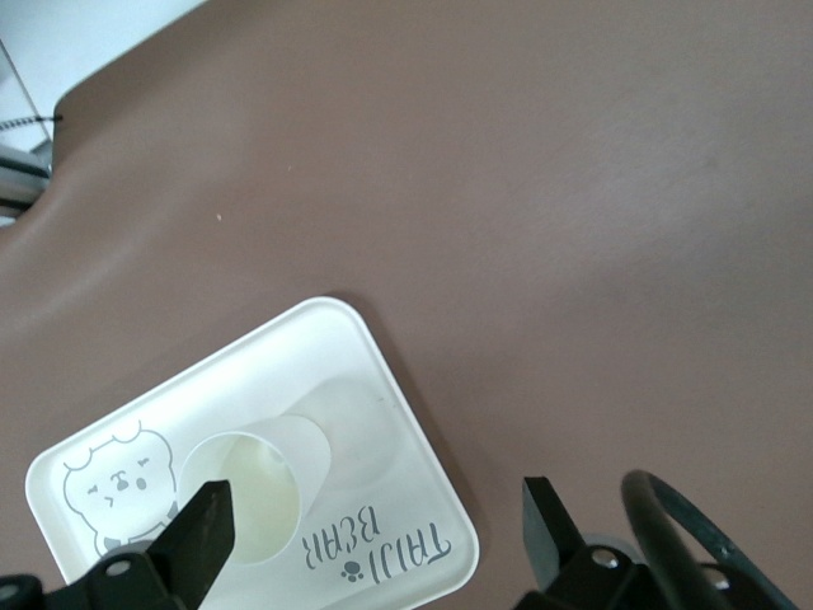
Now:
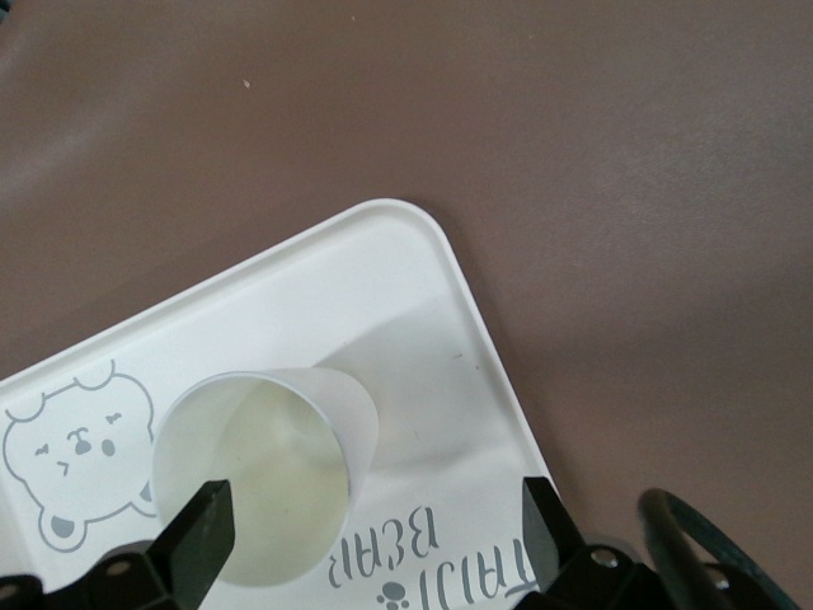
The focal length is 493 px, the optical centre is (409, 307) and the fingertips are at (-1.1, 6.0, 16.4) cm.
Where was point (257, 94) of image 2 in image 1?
[226, 224]
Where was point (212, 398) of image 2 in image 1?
[213, 446]
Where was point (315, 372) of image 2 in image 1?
[282, 419]
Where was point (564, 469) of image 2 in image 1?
[459, 470]
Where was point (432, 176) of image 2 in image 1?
[352, 276]
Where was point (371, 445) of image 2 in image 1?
[325, 466]
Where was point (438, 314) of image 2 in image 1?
[364, 371]
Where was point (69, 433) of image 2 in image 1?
[111, 476]
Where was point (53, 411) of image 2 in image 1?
[99, 460]
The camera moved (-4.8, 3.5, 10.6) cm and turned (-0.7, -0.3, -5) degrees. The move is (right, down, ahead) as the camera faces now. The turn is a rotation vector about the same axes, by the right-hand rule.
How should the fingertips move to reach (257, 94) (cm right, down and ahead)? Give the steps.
Match in image 1: (226, 224)
Lens distortion: small
Without the rotation = (226, 224) rotated by (0.7, 0.3, 5) degrees = (237, 202)
Disparity in y = 202 - 94 = 108 px
Pixels from centre = 202 - 307 = -105 px
Depth = (focal length * move down - pixels from centre * move ahead) / disparity = (493 * 3.5 - (-105) * 10.6) / 108 = (1725.5 - (-1113)) / 108 = 2838.5 / 108 = 26.3 cm
Right of the camera = (x - centre x) * depth / focal length = (257 - 409) * 26.3 / 493 = -8.1 cm
Down from the camera = (y - centre y) * depth / focal length = (94 - 307) * 26.3 / 493 = -11.4 cm
From the fingertips = (right, down, depth) - fingertips = (-8.1, -11.4, 26.3) - (-1.1, 6.0, 16.4) = (-7.0, -17.4, 9.9) cm
If I closed now, would that point be between the fingertips? no
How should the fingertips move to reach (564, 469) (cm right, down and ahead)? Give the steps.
Match in image 1: (459, 470)
Lens distortion: small
Without the rotation = (459, 470) rotated by (0.7, 0.3, 5) degrees = (447, 467)
Disparity in x = 447 - 564 = -117 px
Pixels from centre = 447 - 409 = 38 px
Depth = (focal length * move right - pixels from centre * move ahead) / disparity = (493 * (-4.8) - 38 * 10.6) / (-117) = (-2366.4 - 402.8) / (-117) = -2769.2 / (-117) = 23.7 cm
Right of the camera = (x - centre x) * depth / focal length = (564 - 409) * 23.7 / 493 = 7.5 cm
Down from the camera = (y - centre y) * depth / focal length = (469 - 307) * 23.7 / 493 = 7.8 cm
From the fingertips = (right, down, depth) - fingertips = (7.5, 7.8, 23.7) - (-1.1, 6.0, 16.4) = (8.6, 1.8, 7.3) cm
If I closed now, would that point be between the fingertips? no
